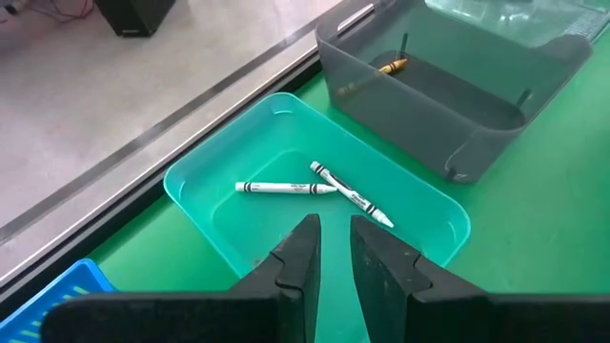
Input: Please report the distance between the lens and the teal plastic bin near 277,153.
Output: Around 0.304 metres.
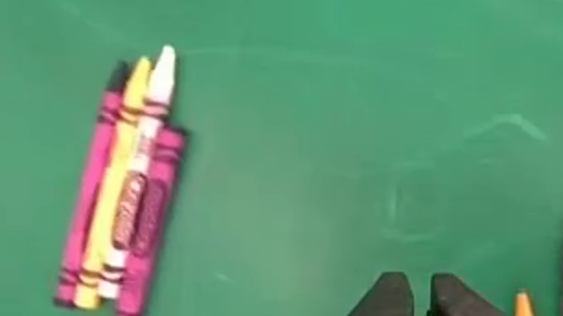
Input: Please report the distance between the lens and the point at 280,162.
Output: Around 0.210 metres.
